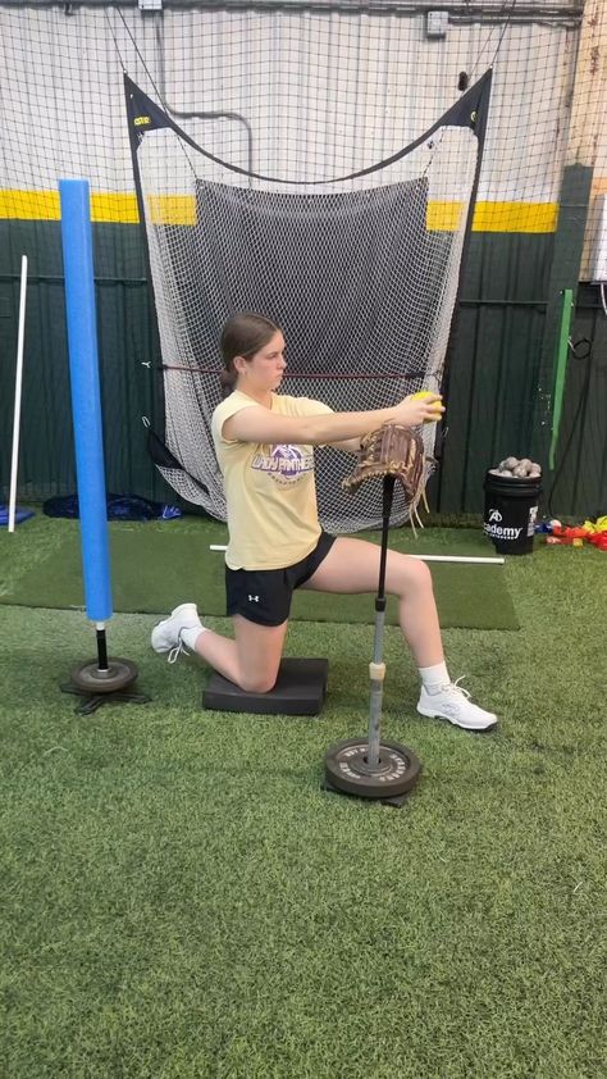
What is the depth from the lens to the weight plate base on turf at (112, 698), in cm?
277.5
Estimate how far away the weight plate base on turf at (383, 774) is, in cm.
228.5
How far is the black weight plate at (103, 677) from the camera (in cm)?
280.5
